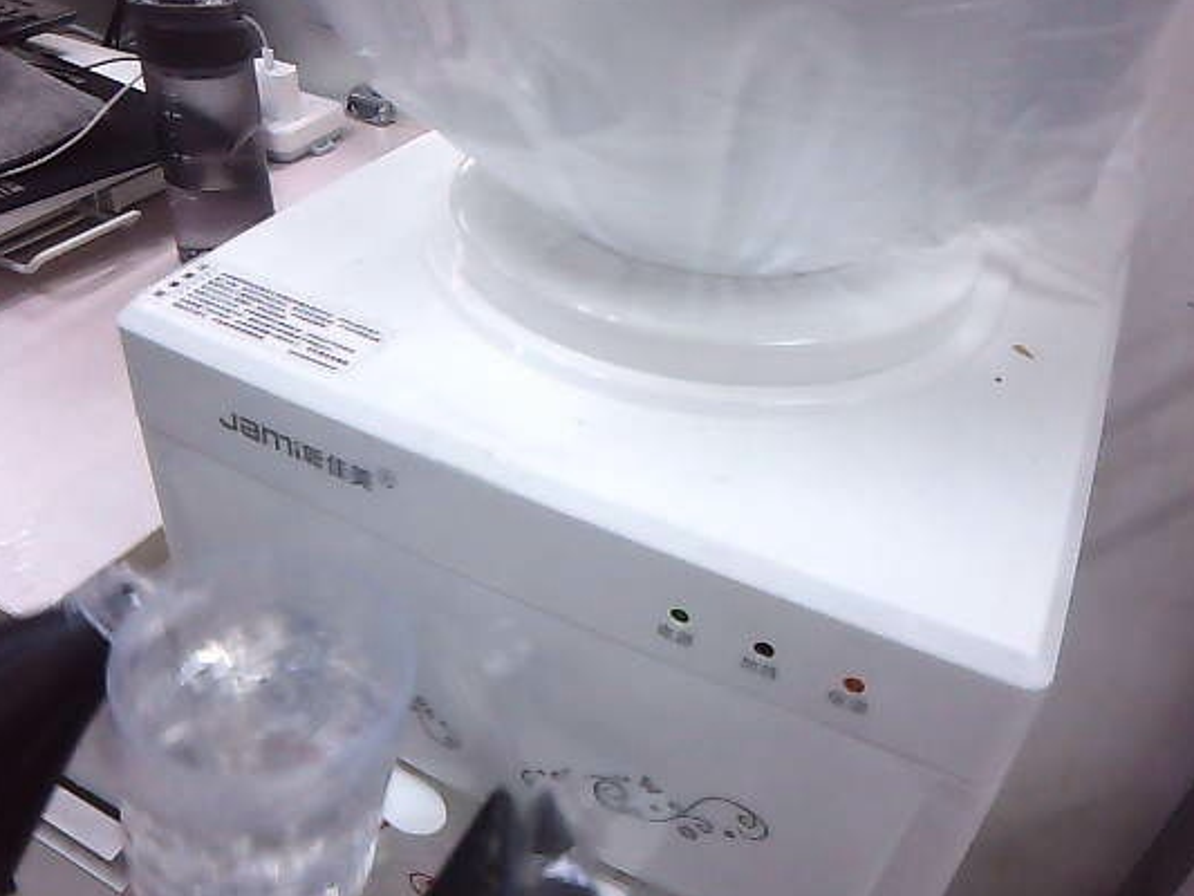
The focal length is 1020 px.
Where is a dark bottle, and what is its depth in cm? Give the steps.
Position in the image: (202, 90)
Edges: (155, 115), (258, 93)
Span in the image = √((258 - 155)² + (115 - 93)²) = 105 px
Actual span ≈ 6.6 cm
Depth = focal length × actual span / span in the image = 1020 × 6.6 / 105 = 64.1 cm
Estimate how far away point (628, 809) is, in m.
0.332
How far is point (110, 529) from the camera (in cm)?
53.0
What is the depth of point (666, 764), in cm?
31.1
